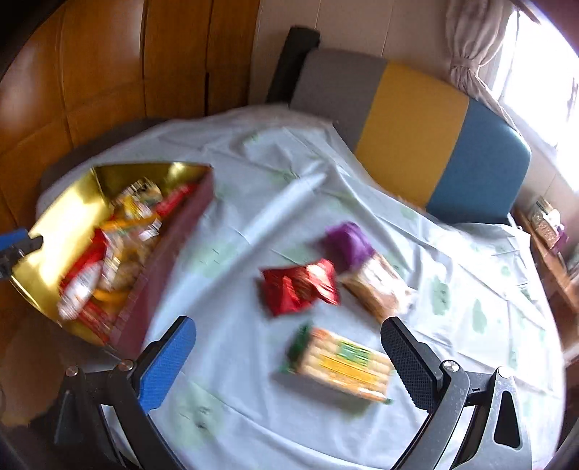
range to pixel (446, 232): 0.36 m
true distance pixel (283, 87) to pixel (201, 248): 1.05 m
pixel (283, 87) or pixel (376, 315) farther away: pixel (283, 87)
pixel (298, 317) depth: 0.21 m
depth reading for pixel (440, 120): 0.58 m
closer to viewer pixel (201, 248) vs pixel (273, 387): pixel (273, 387)
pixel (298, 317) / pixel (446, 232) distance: 0.36 m
